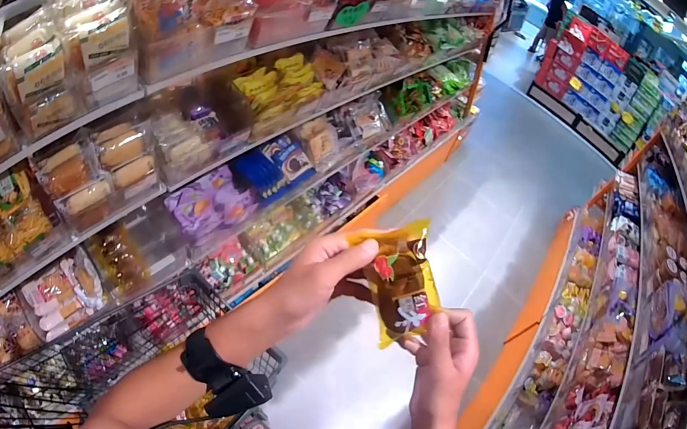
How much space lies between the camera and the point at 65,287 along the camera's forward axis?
669 mm

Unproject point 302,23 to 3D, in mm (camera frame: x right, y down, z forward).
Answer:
(-83, -440, 697)

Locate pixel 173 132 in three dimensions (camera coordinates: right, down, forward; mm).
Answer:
(-398, -196, 720)

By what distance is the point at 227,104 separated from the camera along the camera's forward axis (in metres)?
0.86

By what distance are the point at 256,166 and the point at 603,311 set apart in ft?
4.57

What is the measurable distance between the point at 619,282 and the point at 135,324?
5.961ft

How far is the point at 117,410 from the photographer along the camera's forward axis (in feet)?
0.81

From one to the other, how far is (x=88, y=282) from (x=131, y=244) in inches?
10.57

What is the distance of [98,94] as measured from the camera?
1.410ft

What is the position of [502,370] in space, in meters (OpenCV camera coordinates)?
(0.818, 0.772, 1.452)

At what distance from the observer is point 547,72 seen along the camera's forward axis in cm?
419.2

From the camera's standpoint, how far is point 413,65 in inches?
51.66

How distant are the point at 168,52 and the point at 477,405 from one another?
1753 mm

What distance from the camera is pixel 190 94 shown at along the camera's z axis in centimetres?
81.5

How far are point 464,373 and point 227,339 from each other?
0.23 metres

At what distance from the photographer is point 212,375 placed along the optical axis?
0.29m

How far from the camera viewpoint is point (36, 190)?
1.645 ft

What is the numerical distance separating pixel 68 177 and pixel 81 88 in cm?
18.8
